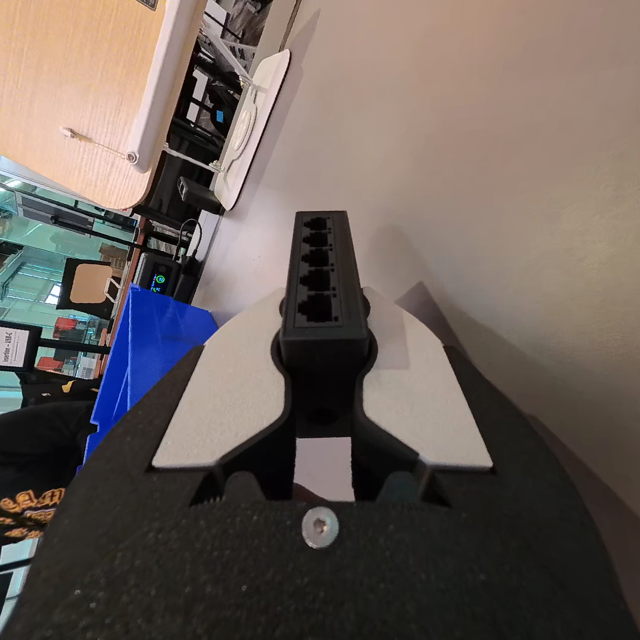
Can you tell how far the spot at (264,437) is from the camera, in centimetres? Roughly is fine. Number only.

7

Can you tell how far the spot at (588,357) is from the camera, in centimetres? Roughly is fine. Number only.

10

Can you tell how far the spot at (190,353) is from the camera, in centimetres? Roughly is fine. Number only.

9

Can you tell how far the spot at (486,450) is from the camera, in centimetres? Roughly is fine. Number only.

6

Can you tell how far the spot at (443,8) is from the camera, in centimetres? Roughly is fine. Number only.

19

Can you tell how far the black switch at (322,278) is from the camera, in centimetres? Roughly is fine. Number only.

10

